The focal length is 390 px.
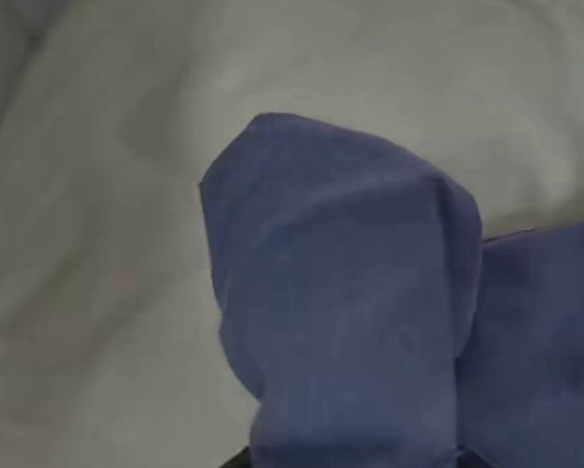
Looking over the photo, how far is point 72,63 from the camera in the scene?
276mm

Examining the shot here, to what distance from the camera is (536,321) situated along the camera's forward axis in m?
0.127

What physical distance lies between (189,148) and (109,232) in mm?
61

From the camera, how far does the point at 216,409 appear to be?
0.146 m

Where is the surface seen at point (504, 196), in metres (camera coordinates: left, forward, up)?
(-0.093, 0.154, 0.018)

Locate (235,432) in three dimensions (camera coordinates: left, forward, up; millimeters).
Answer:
(24, 140, -78)

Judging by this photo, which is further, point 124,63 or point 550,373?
point 124,63

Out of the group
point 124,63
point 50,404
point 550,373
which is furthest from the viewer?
point 124,63

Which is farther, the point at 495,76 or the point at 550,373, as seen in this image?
the point at 495,76

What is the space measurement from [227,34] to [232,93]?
5.9cm

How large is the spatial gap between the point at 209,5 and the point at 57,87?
135mm

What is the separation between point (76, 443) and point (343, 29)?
0.269 metres

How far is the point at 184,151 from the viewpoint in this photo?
20.2cm

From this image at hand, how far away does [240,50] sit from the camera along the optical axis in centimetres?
22.6

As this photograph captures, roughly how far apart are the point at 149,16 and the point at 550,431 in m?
0.366

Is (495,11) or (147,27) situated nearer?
(495,11)

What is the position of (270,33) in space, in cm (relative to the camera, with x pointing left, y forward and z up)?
(1.7, 22.7, 12.6)

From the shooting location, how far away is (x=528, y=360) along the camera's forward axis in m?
0.124

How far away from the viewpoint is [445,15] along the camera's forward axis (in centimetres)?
20.7

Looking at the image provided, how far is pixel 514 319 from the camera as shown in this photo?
0.130 m

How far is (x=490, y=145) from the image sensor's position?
0.543ft

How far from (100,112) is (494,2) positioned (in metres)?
0.269

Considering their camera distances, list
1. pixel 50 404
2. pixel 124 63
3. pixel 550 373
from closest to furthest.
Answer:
pixel 550 373 → pixel 50 404 → pixel 124 63
